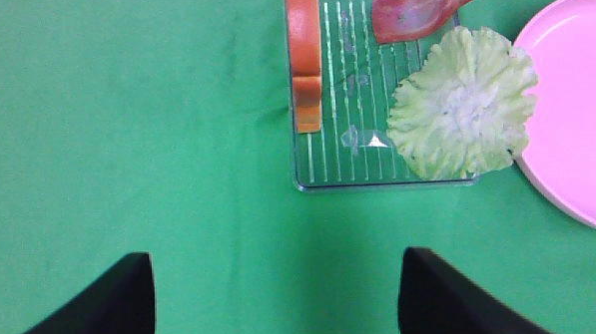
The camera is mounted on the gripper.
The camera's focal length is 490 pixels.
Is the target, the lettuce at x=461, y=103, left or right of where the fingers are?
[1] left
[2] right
[2] right
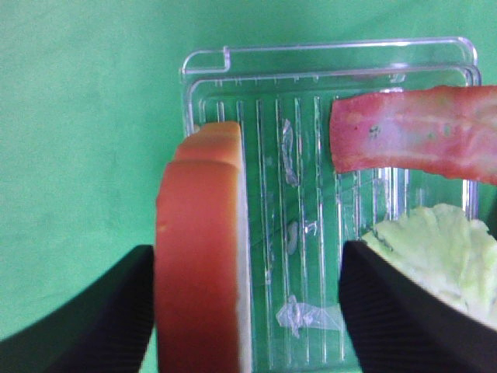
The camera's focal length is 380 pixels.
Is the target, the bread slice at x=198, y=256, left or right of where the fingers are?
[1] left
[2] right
[1] left
